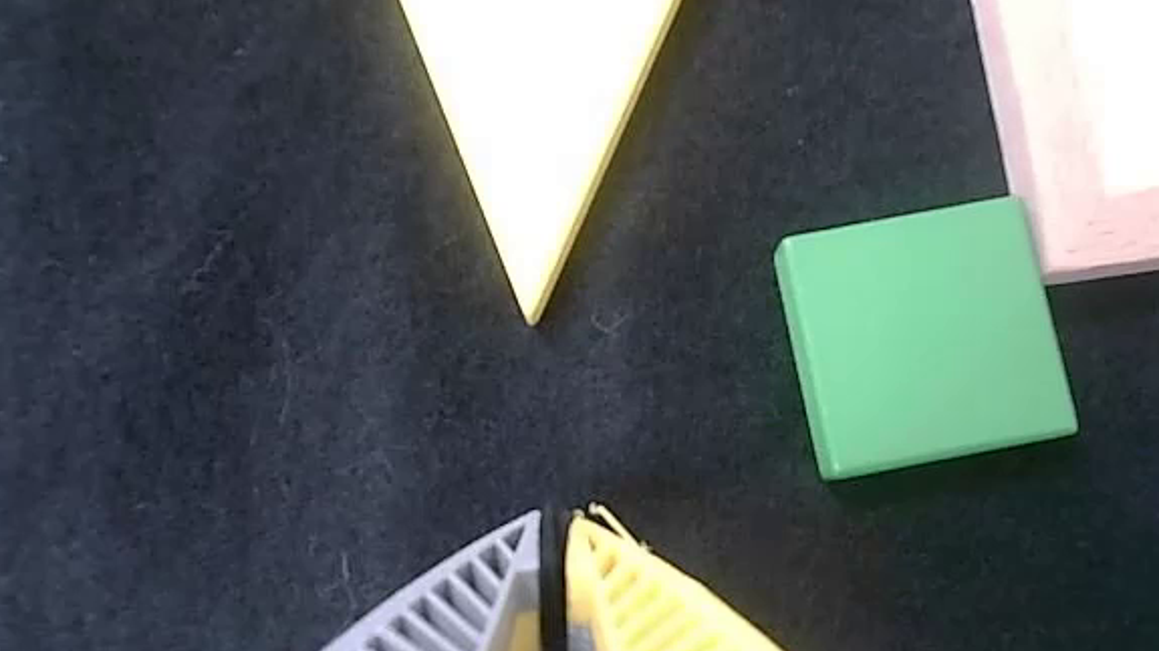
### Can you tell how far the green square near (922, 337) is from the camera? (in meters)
0.126 meters.

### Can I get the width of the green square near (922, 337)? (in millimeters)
35 millimeters.

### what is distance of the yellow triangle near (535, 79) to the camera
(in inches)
5.4 inches.

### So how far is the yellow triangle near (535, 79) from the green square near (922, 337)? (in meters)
0.067 meters.

